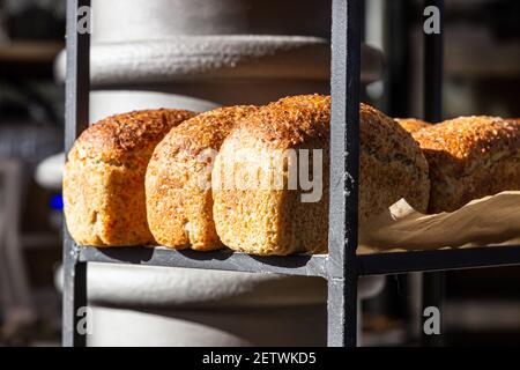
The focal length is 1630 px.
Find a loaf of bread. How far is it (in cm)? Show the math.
Pixel: (289, 146)
Edge pixels: (215, 197), (418, 148)
Apparent size = √((418 − 215)² + (197 − 148)²) = 209 px
Actual size ≈ 18.3 cm
Distance = focal length × actual size / apparent size = 1630 × 18.3 / 209 = 142.7 cm
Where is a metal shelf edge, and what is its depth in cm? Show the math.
Pixel: (207, 260)
Edge pixels: (78, 251), (325, 267)
Apparent size = √((325 − 78)² + (267 − 251)²) = 248 px
Actual size ≈ 22.3 cm
Distance = focal length × actual size / apparent size = 1630 × 22.3 / 248 = 146.6 cm
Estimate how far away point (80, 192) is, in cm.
157.9
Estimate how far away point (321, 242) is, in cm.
142.7
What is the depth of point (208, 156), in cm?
148.9
